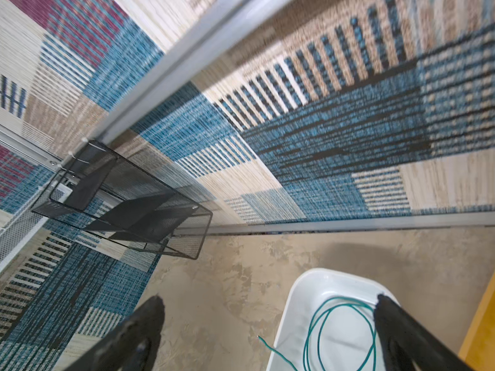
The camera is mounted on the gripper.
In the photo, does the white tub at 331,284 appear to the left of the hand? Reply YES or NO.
NO

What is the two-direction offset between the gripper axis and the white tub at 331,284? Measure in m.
0.105 m right and 0.207 m down.

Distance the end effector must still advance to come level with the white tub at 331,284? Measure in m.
0.189 m forward.

